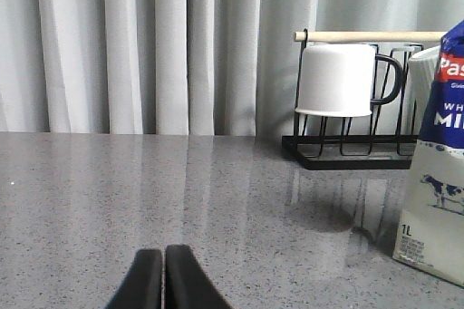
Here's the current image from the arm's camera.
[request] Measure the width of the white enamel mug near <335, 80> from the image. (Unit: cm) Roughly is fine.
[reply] approximately 9 cm
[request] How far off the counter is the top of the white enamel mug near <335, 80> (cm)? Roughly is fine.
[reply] approximately 16 cm
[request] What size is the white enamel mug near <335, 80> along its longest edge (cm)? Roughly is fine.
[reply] approximately 13 cm
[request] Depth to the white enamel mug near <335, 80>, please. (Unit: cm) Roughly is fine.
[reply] approximately 56 cm
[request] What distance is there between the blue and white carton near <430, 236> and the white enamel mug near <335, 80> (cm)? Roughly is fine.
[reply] approximately 26 cm
